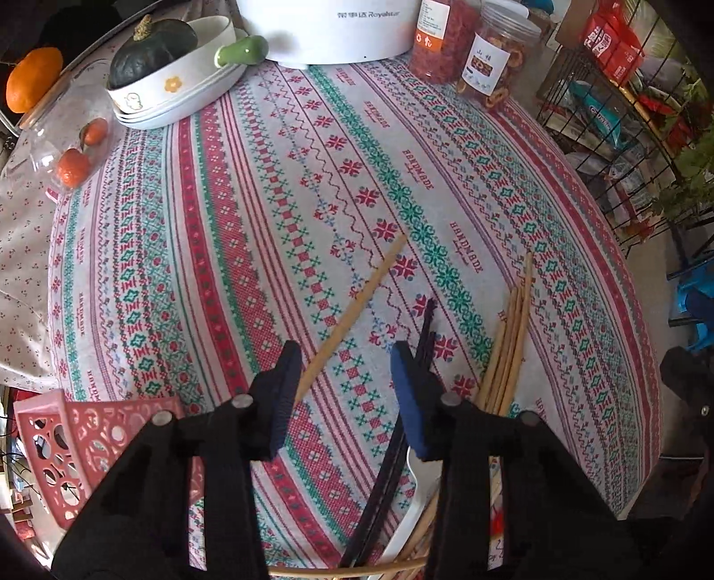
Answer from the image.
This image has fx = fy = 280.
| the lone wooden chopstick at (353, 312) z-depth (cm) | 17 |
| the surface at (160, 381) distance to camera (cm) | 15 |
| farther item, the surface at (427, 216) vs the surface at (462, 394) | surface at (427, 216) |
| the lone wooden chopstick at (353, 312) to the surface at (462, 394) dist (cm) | 9 |
